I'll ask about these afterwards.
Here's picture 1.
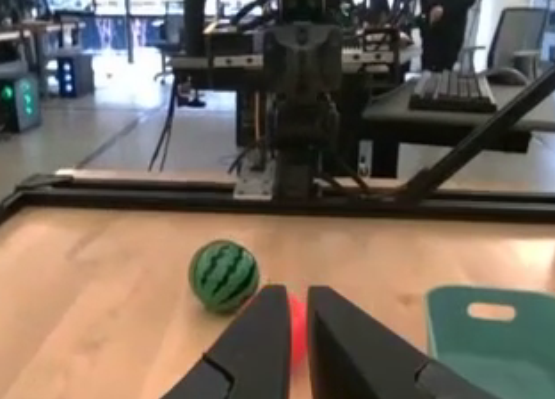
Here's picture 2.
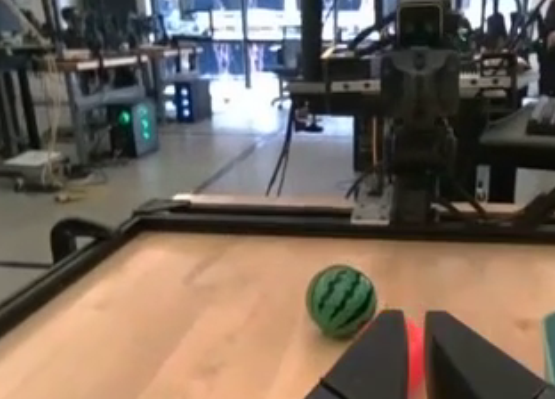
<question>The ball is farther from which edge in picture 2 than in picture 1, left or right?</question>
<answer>left</answer>
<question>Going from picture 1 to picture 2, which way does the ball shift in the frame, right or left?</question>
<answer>right</answer>
